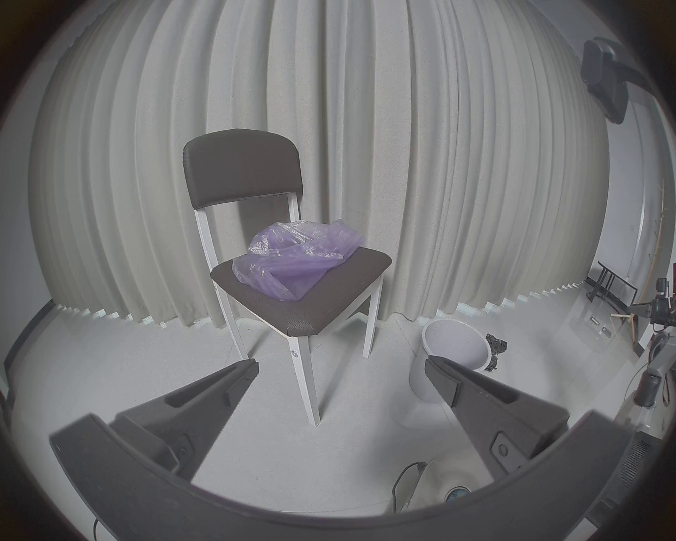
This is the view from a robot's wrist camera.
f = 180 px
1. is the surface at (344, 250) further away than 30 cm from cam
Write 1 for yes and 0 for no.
1
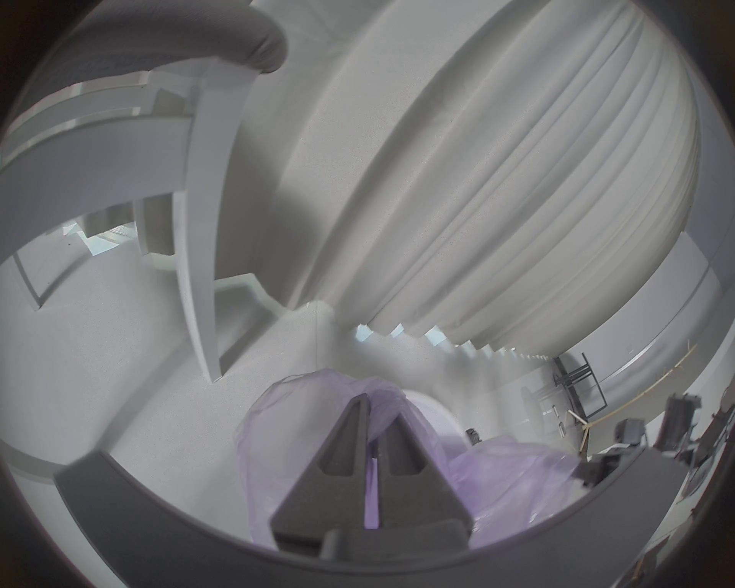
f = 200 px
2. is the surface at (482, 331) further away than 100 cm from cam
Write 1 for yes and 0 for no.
0
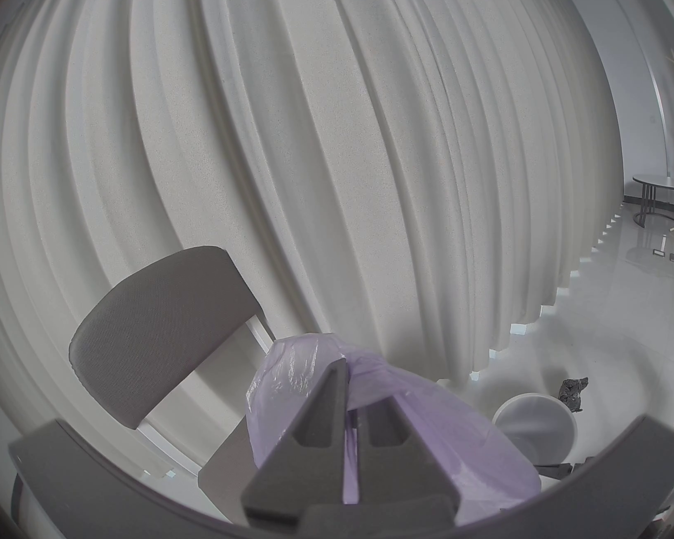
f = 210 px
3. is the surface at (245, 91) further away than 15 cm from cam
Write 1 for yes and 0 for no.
1
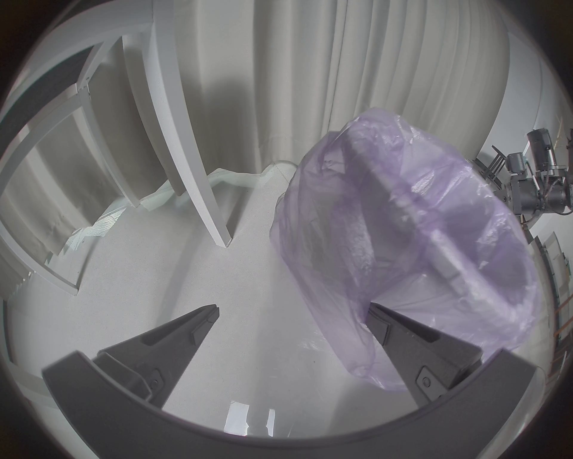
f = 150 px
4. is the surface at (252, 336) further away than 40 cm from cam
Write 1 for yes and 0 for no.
0
